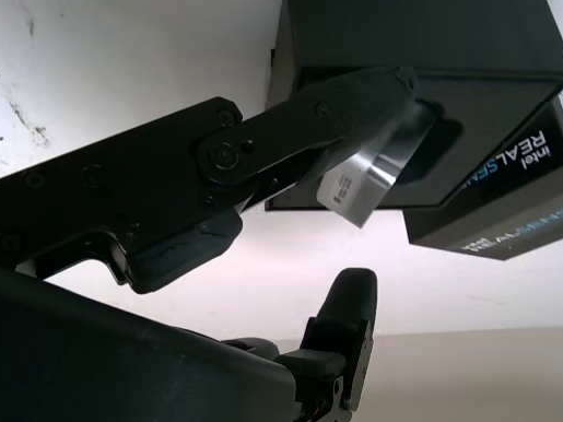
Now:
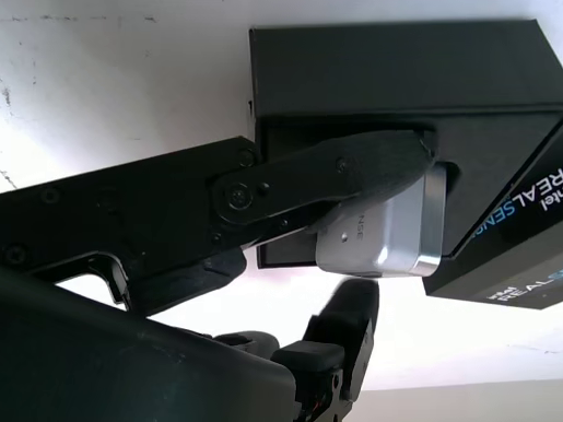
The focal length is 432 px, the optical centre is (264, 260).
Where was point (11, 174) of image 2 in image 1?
[22, 108]
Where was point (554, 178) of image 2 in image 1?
[535, 140]
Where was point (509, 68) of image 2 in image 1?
[517, 36]
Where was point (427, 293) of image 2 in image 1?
[410, 241]
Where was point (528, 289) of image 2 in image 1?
[497, 240]
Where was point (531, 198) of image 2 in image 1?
[513, 157]
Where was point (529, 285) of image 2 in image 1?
[499, 237]
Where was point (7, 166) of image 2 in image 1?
[19, 99]
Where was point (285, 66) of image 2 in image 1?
[320, 19]
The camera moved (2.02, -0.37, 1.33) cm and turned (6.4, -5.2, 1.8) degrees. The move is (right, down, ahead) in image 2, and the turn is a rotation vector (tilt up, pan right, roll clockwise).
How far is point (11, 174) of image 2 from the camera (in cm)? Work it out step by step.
Same point in image 1: (22, 108)
Lens distortion: small
Without the rotation = (22, 108) rotated by (-6.4, 5.2, -1.8) degrees = (74, 172)
Disparity in x = 74 - 11 = 63 px
Pixels from centre = 74 - 264 = -190 px
Depth = (focal length * move right - pixels from centre * move ahead) / disparity = (432 * 2.02 - (-190) * 1.33) / 63 = (872.64 - (-252.7)) / 63 = 1125.34 / 63 = 17.9 cm
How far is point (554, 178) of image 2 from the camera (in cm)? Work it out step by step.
Same point in image 1: (535, 140)
Lens distortion: small
Without the rotation = (535, 140) rotated by (-6.4, 5.2, -1.8) degrees = (581, 175)
Disparity in x = 581 - 554 = 27 px
Pixels from centre = 581 - 264 = 317 px
Depth = (focal length * move right - pixels from centre * move ahead) / disparity = (432 * 2.02 - 317 * 1.33) / 27 = (872.64 - 421.61) / 27 = 451.03 / 27 = 16.7 cm
